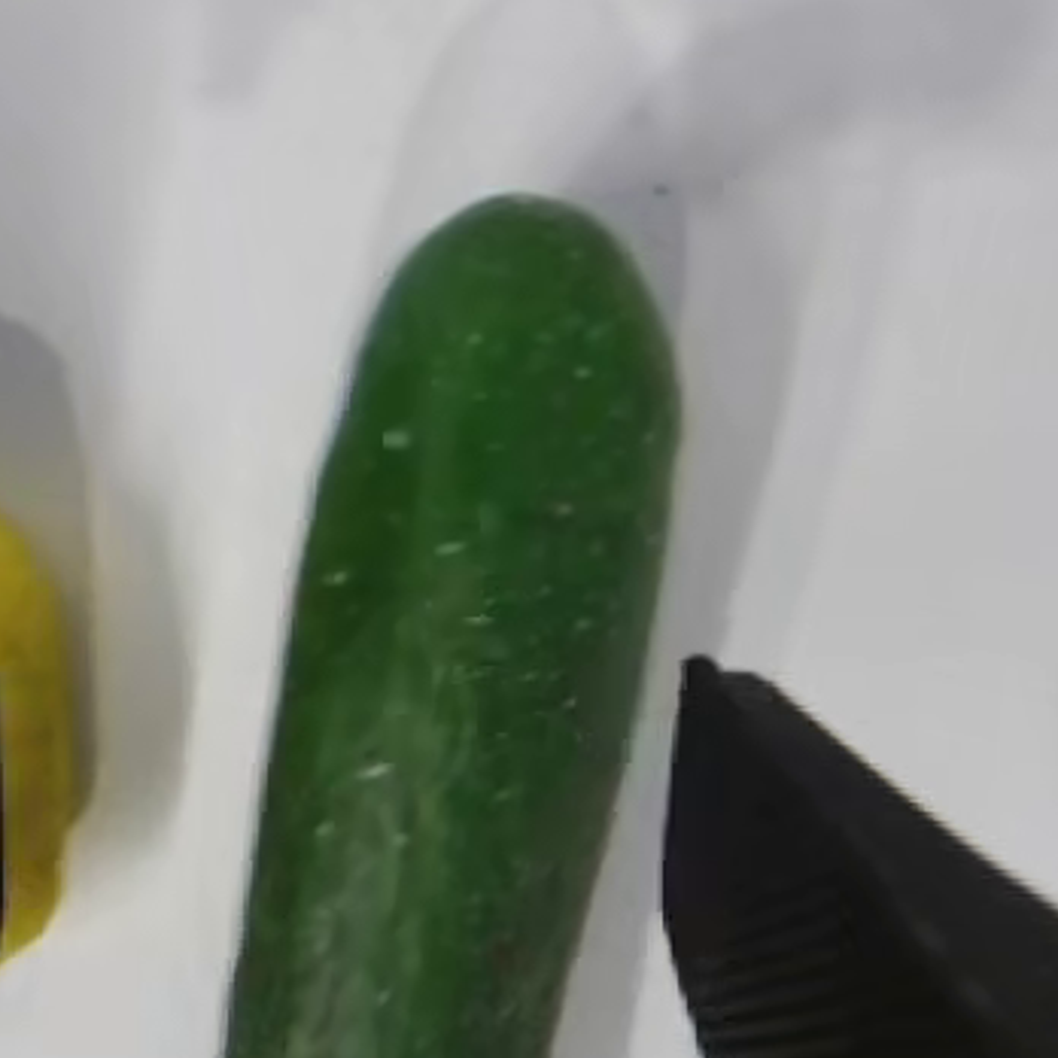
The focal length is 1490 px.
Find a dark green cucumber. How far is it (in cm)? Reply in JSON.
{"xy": [487, 542], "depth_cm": 17.4}
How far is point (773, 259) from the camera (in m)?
0.202
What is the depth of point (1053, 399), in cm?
19.1
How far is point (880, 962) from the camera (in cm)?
8.1
